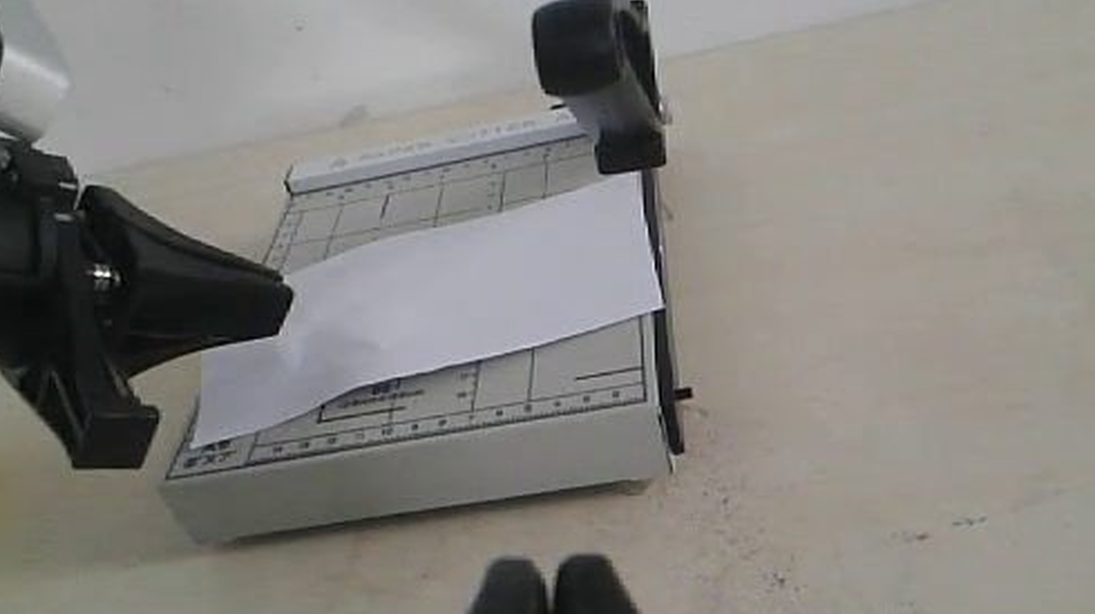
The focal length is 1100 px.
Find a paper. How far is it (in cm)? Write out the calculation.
Position in the image: (546, 271)
Opposite edges: (201, 371), (646, 237)
Size in pixels = √((646 − 201)² + (371 − 237)²) = 465 px
True size ≈ 18.3 cm
Distance from the camera = focal length × true size / size in pixels = 1100 × 18.3 / 465 = 43.3 cm
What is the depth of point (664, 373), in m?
0.37
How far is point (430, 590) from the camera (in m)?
0.37
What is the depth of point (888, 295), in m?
0.43
